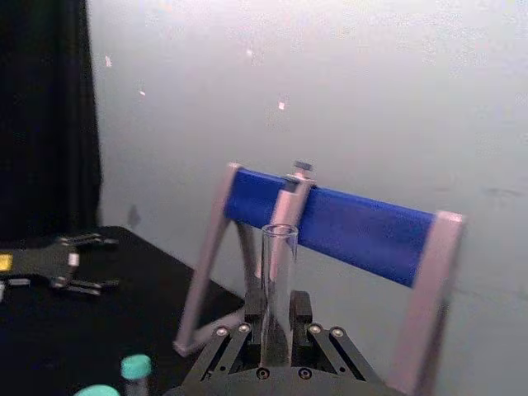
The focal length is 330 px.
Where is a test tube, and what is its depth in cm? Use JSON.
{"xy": [136, 369], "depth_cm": 26.7}
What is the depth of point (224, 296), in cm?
62.2
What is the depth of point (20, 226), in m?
0.913
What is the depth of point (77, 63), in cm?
90.8
